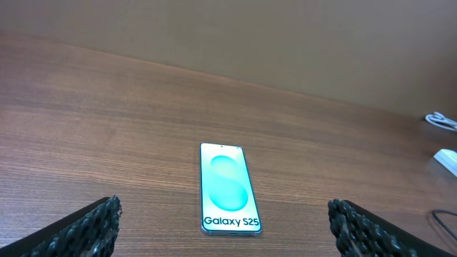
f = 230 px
Query: How should I move — left/right, up/down — so the gripper aims at the phone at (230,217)? Reply in plain English.
Result: The offset is 0.3 cm right and 13.7 cm down.
Query: How far in the gripper's pointing direction does the phone lie beyond the fingertips? Reply in plain English.
Result: Around 12.5 cm forward.
